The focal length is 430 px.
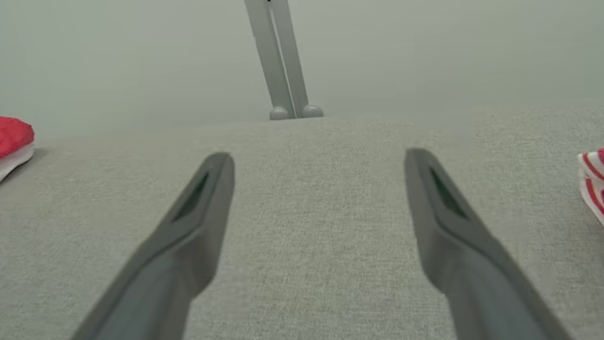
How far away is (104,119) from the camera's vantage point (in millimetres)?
956

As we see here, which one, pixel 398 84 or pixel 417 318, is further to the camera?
pixel 398 84

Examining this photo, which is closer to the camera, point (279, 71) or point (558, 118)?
point (558, 118)

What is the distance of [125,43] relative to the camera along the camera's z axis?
2.747ft

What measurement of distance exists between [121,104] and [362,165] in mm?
716

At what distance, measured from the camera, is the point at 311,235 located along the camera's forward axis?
31.4cm

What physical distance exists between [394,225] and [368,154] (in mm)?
101

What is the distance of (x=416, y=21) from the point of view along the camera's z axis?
0.692 metres

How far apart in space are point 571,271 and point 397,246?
101 mm

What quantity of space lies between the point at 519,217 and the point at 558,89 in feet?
1.727

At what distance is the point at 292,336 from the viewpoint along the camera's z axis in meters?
0.252

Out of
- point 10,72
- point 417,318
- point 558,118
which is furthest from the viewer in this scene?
point 10,72

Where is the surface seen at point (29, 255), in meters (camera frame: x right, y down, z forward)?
(-0.228, 0.071, 0.365)

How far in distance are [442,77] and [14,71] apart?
908 millimetres

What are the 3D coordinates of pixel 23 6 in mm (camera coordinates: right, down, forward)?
(-565, -330, 837)

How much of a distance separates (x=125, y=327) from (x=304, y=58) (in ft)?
2.451

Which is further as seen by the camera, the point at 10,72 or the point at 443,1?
the point at 10,72

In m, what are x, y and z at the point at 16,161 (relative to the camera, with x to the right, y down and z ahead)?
(-0.343, -0.010, 0.514)

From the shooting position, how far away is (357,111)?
2.644 feet

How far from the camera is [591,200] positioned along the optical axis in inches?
11.29

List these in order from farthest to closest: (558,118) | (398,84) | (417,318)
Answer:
(398,84) > (558,118) > (417,318)

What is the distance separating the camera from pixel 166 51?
32.58 inches

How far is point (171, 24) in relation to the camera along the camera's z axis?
0.795 m
